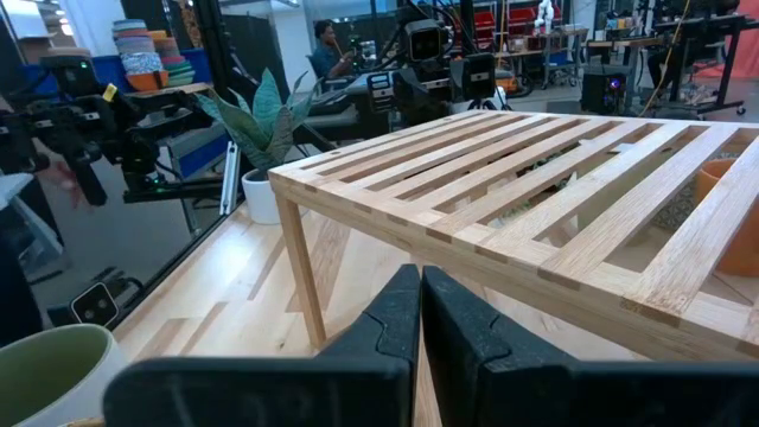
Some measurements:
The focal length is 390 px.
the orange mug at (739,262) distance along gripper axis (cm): 24.5
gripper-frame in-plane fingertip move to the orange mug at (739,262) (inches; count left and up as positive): [-13.6, -4.7]
